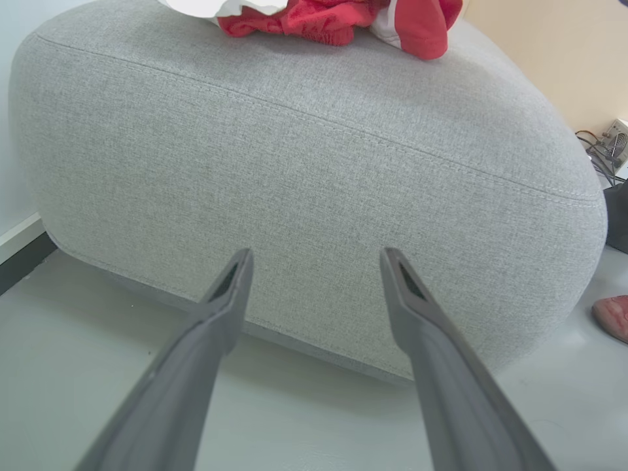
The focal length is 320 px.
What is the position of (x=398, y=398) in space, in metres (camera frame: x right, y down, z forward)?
(0.108, 0.209, 0.393)

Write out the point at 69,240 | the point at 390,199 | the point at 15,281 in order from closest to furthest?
the point at 390,199 < the point at 69,240 < the point at 15,281

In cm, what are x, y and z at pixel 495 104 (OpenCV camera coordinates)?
(14.5, -10.4, 25.4)

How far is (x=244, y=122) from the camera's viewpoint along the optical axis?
22.7cm

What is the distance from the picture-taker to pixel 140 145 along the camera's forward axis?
9.38 inches

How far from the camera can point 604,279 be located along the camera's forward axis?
2.265 feet

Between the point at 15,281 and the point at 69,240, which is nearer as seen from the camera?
the point at 69,240

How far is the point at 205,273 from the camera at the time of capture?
281 millimetres

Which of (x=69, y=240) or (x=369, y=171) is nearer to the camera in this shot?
(x=369, y=171)

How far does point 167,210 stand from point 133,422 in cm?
22.4

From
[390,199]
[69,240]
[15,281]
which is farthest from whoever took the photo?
[15,281]

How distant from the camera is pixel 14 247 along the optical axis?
14.76 inches

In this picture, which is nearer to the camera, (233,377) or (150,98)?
(150,98)

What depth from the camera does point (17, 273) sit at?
0.389 metres

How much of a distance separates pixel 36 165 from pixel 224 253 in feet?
0.609

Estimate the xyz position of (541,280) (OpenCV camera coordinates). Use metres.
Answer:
(0.167, 0.033, 0.227)

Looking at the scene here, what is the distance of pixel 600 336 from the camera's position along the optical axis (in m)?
0.553

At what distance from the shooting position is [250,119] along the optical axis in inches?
8.94

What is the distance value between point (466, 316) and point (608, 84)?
1.601 m

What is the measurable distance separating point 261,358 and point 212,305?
1.117 ft

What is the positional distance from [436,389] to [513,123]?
0.245 metres

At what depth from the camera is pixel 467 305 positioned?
235 millimetres

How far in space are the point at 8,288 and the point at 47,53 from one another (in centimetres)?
30.9
